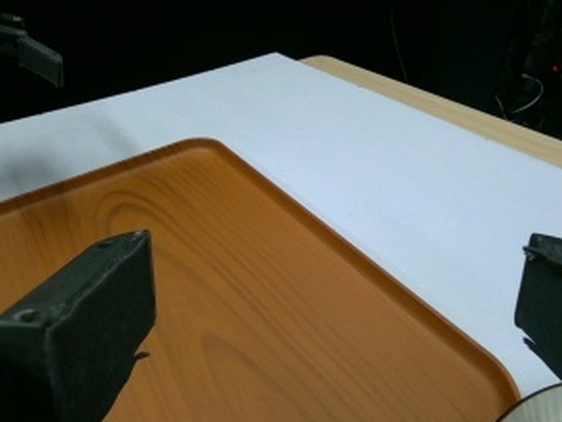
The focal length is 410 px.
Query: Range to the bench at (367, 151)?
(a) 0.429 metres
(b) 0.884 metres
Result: a
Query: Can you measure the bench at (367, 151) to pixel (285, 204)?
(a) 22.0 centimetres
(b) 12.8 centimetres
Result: b
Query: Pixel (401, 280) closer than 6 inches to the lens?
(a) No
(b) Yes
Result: a
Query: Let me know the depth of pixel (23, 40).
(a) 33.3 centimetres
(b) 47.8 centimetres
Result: a
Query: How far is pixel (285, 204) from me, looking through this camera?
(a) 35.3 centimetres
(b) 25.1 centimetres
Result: a
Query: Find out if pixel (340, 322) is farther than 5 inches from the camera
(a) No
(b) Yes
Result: b
